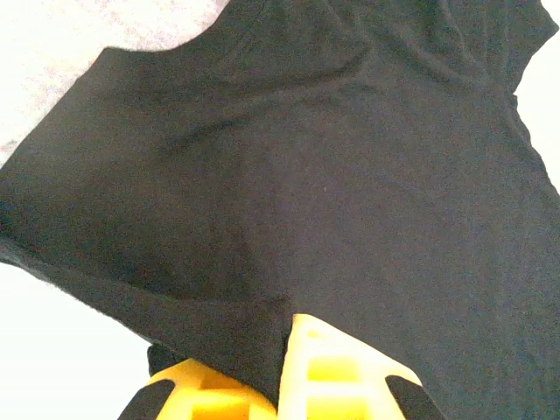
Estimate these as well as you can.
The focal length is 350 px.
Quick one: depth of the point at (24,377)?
From where the picture was taken, the point at (24,377) is about 21.7 cm away.
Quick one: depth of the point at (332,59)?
From where the picture was taken, the point at (332,59) is about 29.6 cm away.
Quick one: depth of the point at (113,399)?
From where the picture was taken, the point at (113,399) is about 23.9 cm away.
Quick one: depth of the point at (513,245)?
From where the picture was taken, the point at (513,245) is about 41.5 cm away.
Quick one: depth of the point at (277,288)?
From where the picture was taken, the point at (277,288) is about 28.7 cm away.
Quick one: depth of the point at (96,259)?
From where the picture was taken, the point at (96,259) is about 22.9 cm away.
